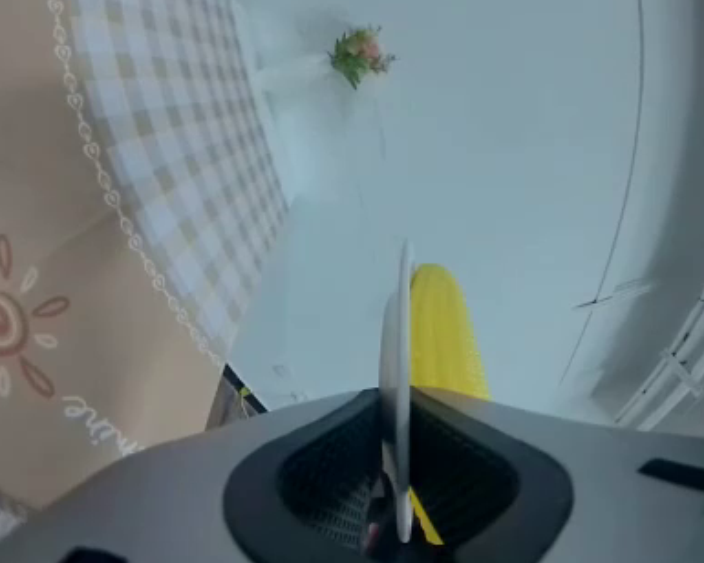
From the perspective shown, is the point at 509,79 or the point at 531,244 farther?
the point at 531,244

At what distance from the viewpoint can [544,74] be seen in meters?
0.578

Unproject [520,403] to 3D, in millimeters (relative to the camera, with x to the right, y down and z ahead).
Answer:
(1132, 867, 1625)

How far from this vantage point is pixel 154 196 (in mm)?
271

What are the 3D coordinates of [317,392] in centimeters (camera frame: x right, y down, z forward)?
(-19.4, 60.2, 146.5)

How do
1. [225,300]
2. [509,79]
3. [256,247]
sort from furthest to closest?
1. [509,79]
2. [256,247]
3. [225,300]

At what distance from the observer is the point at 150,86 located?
0.254m

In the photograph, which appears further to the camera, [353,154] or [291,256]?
[291,256]

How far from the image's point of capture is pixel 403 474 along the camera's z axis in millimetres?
96

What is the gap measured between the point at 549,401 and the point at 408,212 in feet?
6.093

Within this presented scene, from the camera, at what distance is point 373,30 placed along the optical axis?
517 millimetres

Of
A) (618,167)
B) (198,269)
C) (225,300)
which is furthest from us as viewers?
(618,167)

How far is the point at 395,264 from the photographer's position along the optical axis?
1005 mm

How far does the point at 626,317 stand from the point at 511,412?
1955 millimetres

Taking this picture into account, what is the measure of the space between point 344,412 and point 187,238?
0.324 meters

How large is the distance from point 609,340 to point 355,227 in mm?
1757

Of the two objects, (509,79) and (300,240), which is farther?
(300,240)

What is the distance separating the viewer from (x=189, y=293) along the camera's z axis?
31.5cm

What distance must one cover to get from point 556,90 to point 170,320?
1.096m

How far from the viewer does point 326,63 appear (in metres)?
0.585

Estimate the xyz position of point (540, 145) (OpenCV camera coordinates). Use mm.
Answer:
(614, -445, 714)

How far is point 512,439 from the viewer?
0.206ft

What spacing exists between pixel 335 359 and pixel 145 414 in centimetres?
112.2
